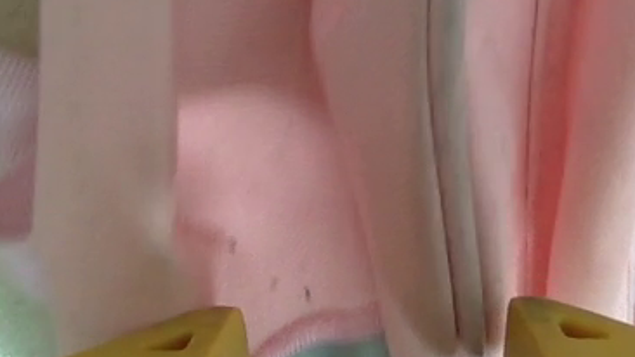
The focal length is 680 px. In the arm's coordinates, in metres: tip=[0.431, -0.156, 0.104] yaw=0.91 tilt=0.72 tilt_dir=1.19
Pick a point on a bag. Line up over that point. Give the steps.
Bag: pixel (389, 19)
Spot straight below the gripper: (139, 159)
Offset right in the image: about 0.012 m
Offset up in the image: about 0.041 m
Image right, in the arm's axes = (cos(yaw), sin(yaw)) = (cos(0.91), sin(0.91)) = (0.614, 0.790)
Image up, in the arm's axes = (-sin(yaw), cos(yaw)) = (-0.790, 0.614)
Move = offset right * image right + offset up * image up = 0.012 * (0.614, 0.790) + 0.041 * (-0.790, 0.614) = (-0.025, 0.035) m
Target = tip + move = (0.431, -0.156) + (-0.025, 0.035) = (0.406, -0.121) m
Distance to move = sqrt((-0.025)^2 + 0.035^2) = 0.043 m
Lined up before the move (within 0.02 m)? 0.043 >= 0.02, so no
